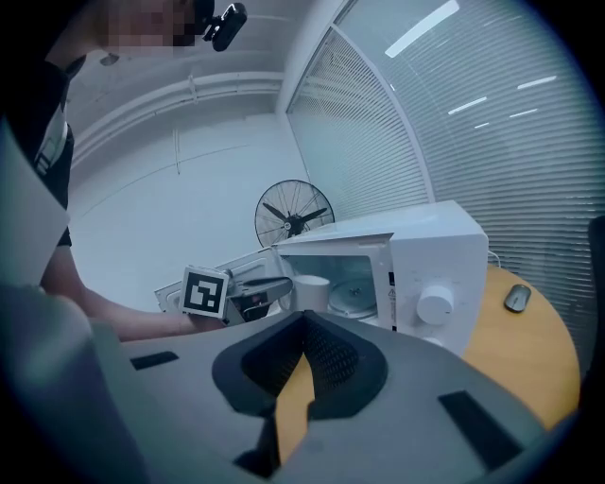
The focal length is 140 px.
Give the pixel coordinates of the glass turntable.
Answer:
(357,293)

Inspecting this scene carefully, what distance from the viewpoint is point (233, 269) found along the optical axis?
35.7 centimetres

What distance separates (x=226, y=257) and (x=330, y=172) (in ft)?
4.327

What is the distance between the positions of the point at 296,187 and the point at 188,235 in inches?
48.46

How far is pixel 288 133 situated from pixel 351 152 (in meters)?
1.002

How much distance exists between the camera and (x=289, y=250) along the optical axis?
364mm

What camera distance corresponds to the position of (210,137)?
4.293ft

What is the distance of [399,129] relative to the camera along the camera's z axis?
52.6 cm

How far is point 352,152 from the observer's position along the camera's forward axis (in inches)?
33.75

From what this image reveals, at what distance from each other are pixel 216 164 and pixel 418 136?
1.799 m

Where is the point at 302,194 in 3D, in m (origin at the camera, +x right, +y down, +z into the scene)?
(-0.003, -0.397, 1.155)

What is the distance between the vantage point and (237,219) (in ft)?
4.712

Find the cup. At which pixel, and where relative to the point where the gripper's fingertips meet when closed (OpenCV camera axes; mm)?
(309, 291), offset (19, 44, 162)

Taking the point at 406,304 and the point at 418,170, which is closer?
the point at 406,304

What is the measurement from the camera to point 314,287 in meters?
0.267

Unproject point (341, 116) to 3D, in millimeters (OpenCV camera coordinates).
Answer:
(268, -875, 793)

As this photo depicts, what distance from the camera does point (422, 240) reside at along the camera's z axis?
113 mm

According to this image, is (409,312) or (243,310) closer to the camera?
(409,312)

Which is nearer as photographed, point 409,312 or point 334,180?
point 409,312
